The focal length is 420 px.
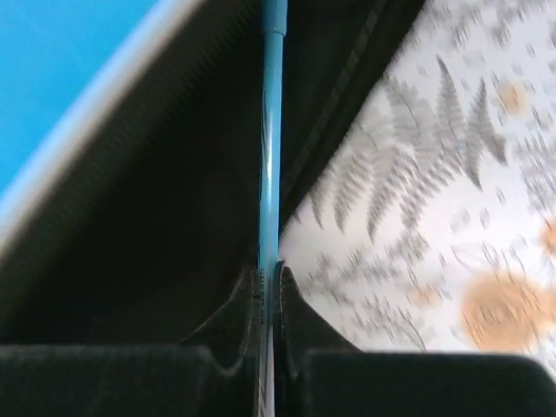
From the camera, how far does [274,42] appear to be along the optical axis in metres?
0.132

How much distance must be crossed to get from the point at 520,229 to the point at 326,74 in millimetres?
141

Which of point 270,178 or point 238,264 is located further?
point 238,264

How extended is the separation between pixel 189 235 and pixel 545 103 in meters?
0.217

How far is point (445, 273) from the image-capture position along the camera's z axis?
0.771 feet

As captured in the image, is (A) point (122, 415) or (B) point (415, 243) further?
(B) point (415, 243)

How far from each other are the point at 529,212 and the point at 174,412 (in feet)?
0.820

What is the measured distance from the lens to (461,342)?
9.15 inches

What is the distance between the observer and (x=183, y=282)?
0.253 meters

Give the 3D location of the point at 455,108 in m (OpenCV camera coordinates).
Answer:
(0.101, -0.057, 0.238)

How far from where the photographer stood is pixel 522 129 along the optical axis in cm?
23.4

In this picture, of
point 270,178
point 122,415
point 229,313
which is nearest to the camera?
point 122,415

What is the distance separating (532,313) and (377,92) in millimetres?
152

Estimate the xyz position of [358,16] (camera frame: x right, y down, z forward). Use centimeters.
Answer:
(4.7, -11.1, 24.3)

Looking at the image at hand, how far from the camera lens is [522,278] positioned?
0.230 meters

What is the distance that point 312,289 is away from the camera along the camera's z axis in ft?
0.797

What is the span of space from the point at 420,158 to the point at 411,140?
1.1cm

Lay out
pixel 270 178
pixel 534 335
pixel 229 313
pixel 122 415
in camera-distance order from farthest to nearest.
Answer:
1. pixel 534 335
2. pixel 270 178
3. pixel 229 313
4. pixel 122 415

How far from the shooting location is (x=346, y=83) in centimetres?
24.3

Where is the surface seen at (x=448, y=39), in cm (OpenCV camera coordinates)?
(9.7, -9.6, 24.0)

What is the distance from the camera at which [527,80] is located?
0.234m

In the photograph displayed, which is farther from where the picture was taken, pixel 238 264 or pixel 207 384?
pixel 238 264

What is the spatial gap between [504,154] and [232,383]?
0.237 metres
